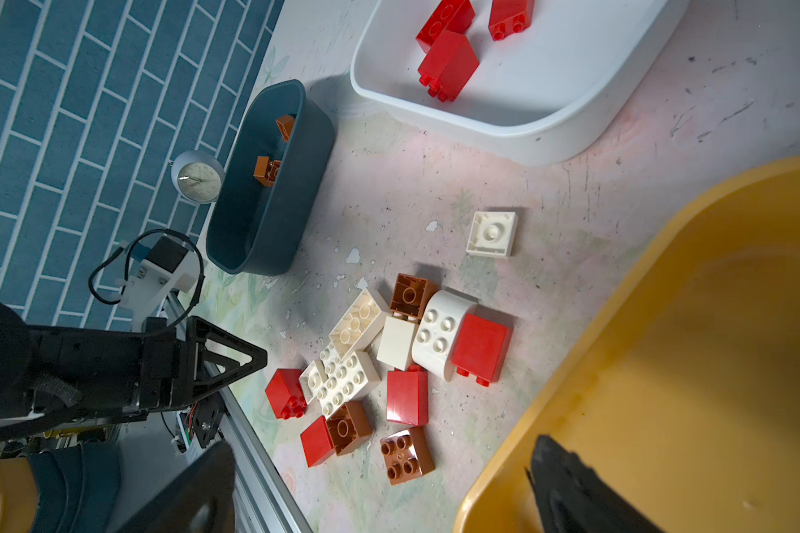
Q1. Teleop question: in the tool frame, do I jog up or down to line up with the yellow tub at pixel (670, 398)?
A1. down

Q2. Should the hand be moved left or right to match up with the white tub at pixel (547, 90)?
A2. right

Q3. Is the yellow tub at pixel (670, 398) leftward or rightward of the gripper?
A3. right

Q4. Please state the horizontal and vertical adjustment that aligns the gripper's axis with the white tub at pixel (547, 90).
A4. right 138 millimeters / up 105 millimeters

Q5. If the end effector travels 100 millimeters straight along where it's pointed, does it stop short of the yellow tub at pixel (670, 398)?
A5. no

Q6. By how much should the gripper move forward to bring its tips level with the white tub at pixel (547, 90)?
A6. 214 millimeters

